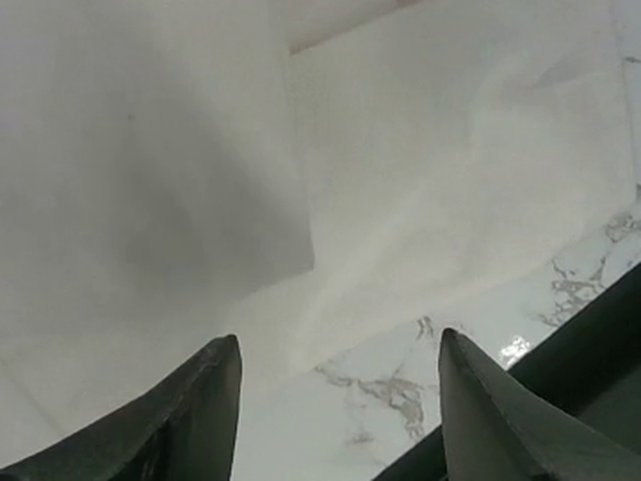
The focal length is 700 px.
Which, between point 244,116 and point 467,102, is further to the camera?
point 467,102

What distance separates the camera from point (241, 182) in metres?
0.159

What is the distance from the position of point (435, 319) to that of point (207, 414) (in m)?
0.147

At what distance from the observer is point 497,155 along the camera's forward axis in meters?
0.234

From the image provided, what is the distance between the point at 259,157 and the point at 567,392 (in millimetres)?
180

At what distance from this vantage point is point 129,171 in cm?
15.2

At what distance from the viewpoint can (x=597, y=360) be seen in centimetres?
27.3

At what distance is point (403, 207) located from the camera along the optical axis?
231 mm

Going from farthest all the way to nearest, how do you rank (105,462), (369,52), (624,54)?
(624,54) > (369,52) > (105,462)

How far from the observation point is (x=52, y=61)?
14.6cm

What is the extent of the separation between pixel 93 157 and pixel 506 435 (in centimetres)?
10.5

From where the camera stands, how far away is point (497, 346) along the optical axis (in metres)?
0.255

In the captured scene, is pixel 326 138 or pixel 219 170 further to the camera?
pixel 326 138

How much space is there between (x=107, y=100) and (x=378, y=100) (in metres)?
0.096

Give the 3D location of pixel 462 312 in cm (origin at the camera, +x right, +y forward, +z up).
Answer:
(5.1, 24.8, -2.6)

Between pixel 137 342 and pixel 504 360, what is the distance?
146 millimetres

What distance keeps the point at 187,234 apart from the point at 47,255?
0.100 feet

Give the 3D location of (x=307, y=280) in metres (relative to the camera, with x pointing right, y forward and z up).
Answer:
(-0.004, 0.230, -0.013)

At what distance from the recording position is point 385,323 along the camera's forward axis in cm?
24.1

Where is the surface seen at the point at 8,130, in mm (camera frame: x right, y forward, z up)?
(-65, 148, 23)

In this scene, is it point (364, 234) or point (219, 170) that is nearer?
point (219, 170)

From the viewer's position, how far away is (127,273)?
0.518ft

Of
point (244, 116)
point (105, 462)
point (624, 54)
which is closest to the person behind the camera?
point (105, 462)
